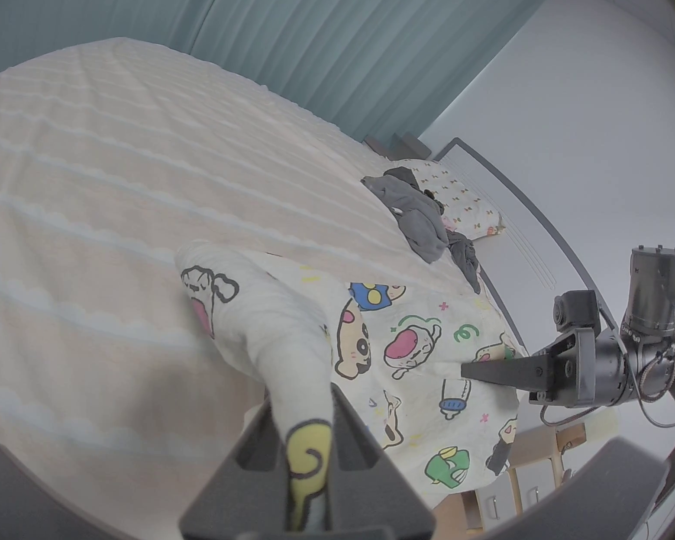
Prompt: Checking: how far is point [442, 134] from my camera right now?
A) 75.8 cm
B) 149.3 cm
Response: B

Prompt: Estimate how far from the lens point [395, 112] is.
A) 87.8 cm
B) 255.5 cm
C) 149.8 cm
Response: C

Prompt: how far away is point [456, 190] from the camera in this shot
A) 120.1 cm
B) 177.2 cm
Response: A

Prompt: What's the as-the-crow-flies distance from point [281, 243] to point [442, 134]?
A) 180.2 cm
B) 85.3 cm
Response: A

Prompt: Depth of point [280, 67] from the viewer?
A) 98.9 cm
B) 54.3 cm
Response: A

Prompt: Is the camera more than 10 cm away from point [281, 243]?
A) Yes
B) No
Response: A

